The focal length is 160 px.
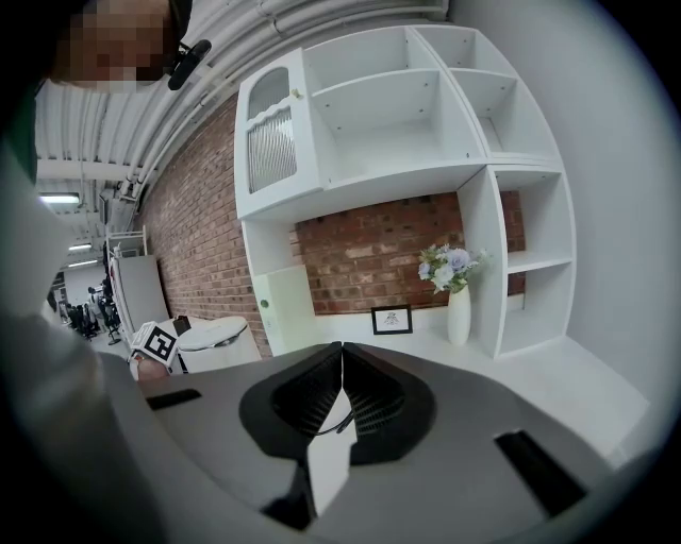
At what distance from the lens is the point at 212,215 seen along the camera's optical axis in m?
0.96

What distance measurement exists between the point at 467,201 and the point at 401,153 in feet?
1.00

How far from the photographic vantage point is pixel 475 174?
1.100 ft

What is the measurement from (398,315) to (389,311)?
0.118 feet

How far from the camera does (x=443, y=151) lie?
0.46 m

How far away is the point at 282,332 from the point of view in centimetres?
47.4

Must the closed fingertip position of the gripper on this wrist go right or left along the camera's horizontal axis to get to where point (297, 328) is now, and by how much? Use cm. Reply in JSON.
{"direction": "left", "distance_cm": 15.8}

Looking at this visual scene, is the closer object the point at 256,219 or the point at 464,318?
the point at 464,318

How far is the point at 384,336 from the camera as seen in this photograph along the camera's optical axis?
23.84 inches

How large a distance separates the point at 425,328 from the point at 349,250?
464 mm

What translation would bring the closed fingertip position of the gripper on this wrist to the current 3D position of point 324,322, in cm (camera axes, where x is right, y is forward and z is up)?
(-7.7, 60.3, -21.0)

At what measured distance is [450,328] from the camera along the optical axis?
45.8 centimetres

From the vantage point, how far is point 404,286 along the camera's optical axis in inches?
26.45

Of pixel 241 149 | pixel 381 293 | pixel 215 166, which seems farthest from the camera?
pixel 215 166

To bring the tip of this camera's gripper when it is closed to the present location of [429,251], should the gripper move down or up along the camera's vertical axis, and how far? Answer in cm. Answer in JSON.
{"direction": "up", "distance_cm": 9.7}

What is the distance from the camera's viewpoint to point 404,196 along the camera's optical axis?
53.1 cm

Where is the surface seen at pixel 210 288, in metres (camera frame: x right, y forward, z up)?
(-1.063, 1.076, -0.189)

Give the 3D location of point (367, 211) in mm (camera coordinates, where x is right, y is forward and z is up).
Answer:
(108, 669, 229)

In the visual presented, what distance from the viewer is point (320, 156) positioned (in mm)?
383

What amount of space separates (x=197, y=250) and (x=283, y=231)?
1.02 meters

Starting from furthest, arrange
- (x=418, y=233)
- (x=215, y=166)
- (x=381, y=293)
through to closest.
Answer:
1. (x=215, y=166)
2. (x=381, y=293)
3. (x=418, y=233)

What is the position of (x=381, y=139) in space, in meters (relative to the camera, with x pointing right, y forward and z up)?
(0.156, 0.540, 0.503)

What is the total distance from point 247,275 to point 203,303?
2.368ft

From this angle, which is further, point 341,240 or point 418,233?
point 341,240

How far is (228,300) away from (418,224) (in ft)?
4.22

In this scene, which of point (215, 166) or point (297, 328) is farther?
point (215, 166)

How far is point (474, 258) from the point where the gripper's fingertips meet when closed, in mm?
483
